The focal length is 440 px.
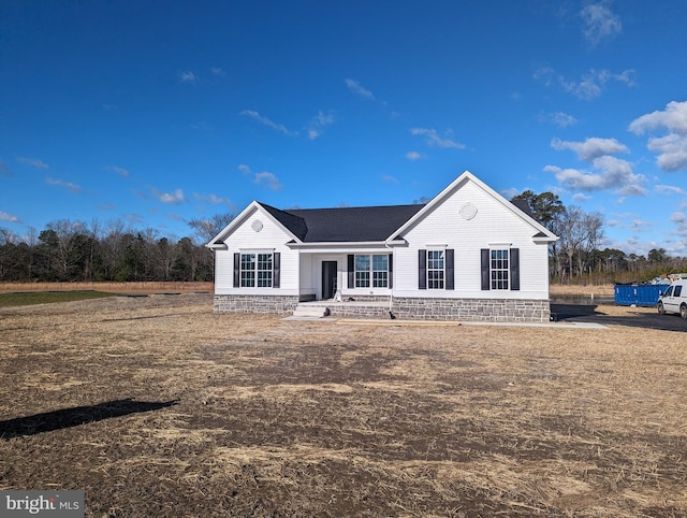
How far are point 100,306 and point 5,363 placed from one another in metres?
17.2

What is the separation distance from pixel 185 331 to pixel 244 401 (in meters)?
8.63

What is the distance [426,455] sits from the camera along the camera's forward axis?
14.2 feet

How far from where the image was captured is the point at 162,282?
54.2 m

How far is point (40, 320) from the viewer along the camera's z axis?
1739 cm

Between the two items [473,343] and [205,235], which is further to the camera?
[205,235]

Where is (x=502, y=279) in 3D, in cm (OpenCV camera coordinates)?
(640, 84, 1748)

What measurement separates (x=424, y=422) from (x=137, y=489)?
3.18 m

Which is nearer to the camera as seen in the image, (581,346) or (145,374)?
(145,374)

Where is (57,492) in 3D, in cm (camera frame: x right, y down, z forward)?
(-224, 183, 341)

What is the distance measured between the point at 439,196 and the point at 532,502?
15.4 meters

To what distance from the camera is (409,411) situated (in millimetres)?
5773

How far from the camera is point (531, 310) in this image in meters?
17.1

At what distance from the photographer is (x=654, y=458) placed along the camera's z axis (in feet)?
14.0

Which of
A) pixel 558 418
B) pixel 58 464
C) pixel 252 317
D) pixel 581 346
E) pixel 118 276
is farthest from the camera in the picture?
pixel 118 276

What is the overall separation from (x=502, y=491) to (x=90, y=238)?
68812 mm

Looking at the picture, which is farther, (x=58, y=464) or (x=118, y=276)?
(x=118, y=276)

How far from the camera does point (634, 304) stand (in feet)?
88.4

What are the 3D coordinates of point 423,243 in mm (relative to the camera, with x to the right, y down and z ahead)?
(3371, -656, 18344)

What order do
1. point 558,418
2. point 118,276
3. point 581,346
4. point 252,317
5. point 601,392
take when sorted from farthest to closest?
1. point 118,276
2. point 252,317
3. point 581,346
4. point 601,392
5. point 558,418

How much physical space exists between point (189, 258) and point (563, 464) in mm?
62870

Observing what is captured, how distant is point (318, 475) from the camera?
3.86 meters

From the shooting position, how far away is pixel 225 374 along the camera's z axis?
26.0 ft
